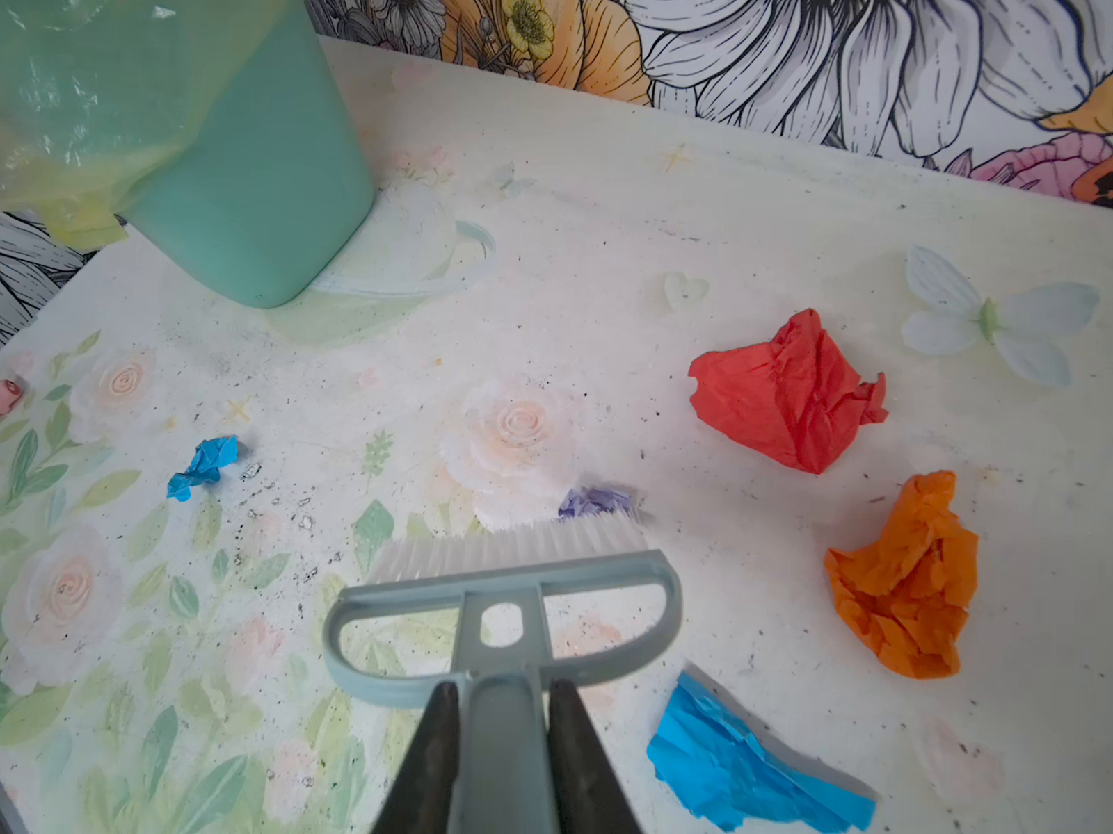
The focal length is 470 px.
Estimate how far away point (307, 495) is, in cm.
35.1
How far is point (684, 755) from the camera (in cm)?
23.1
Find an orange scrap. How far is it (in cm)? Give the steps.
Location: (904, 620)
Edge pixels: (835, 600), (976, 564)
Span in pixels = √((976 − 835)² + (600 − 564)²) = 146 px
Physical span ≈ 7.1 cm
Distance from the camera = focal length × physical span ÷ span in pixels = 470 × 7.1 ÷ 146 = 22.9 cm
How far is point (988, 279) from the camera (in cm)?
31.2
